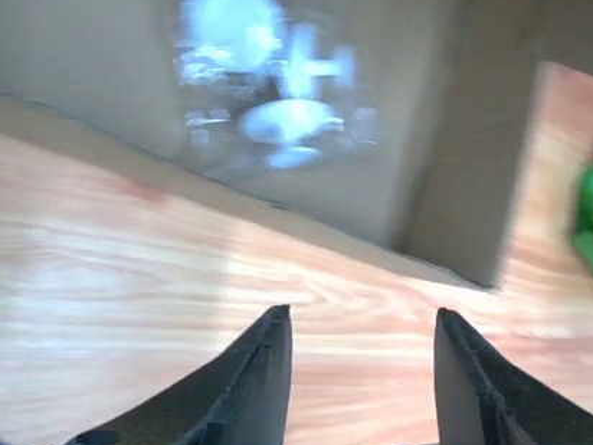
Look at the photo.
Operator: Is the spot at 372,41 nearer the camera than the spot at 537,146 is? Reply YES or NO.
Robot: YES
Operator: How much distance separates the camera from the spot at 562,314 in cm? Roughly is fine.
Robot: ~46 centimeters
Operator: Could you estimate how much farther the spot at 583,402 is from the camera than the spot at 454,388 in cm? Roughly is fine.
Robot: ~38 centimeters
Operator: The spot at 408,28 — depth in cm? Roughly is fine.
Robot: ~32 centimeters
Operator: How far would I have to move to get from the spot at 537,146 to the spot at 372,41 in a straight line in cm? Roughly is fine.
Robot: ~17 centimeters
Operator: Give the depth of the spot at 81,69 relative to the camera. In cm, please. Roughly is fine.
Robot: ~22 centimeters
